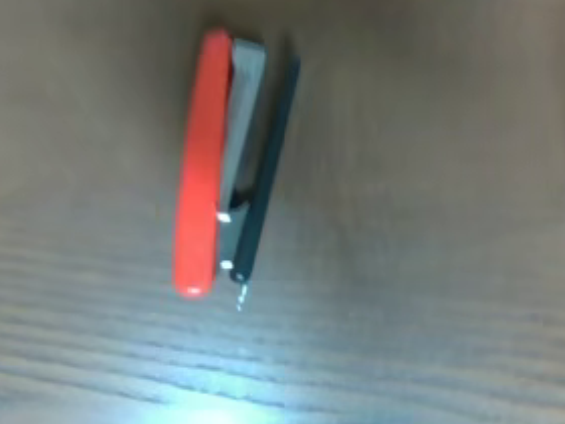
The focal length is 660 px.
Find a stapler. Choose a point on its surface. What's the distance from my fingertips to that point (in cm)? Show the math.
Where the fingertips would meet: at (284, 393), depth ≈ 9.5 cm
Stapler: at (218, 213), depth ≈ 25.0 cm
Ahead = object depth - fingertip depth = 25.0 - 9.5 = 15.5 cm
Right of the fingertips ≈ -2.6 cm
Down from the fingertips ≈ -1.4 cm
Straight-line distance = √(ahead² + right² + down²) = √(15.5² + (-2.6)² + (-1.4)²) = 15.8 cm
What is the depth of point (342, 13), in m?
0.276
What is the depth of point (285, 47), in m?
0.275
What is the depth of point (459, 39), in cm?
27.7
